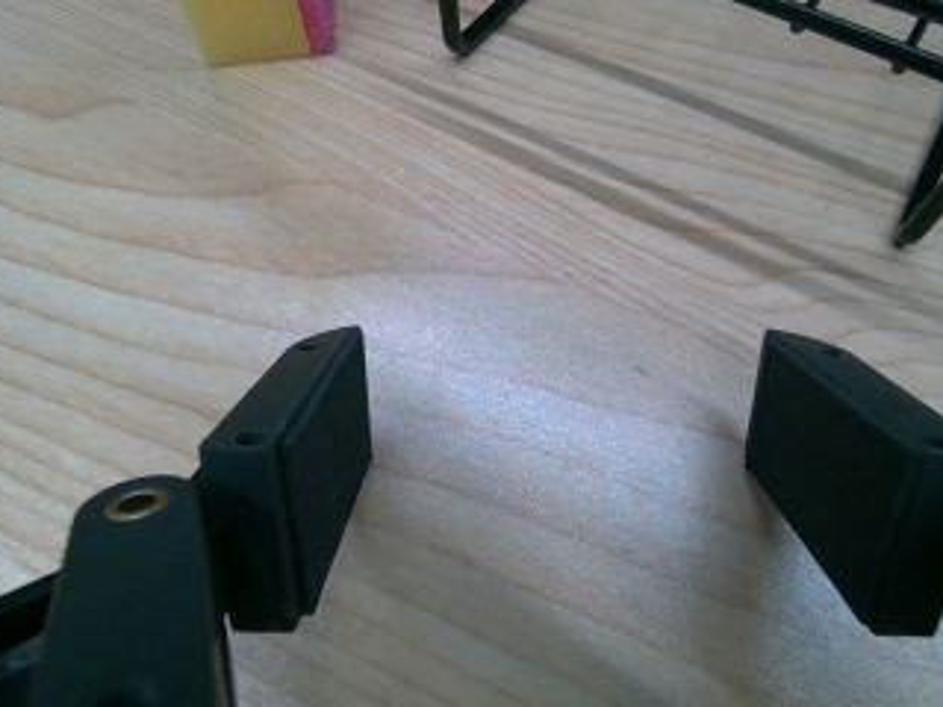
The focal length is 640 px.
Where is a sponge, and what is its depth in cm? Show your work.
Pixel: (251, 30)
Edge pixels: (195, 32), (331, 32)
Size in the image = 331 − 195 = 136 px
True size ≈ 3.0 cm
Depth = focal length × true size ÷ size in the image = 640 × 3.0 ÷ 136 = 14.1 cm
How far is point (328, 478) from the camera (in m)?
0.075
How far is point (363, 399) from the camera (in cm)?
9.1
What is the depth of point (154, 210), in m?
0.131
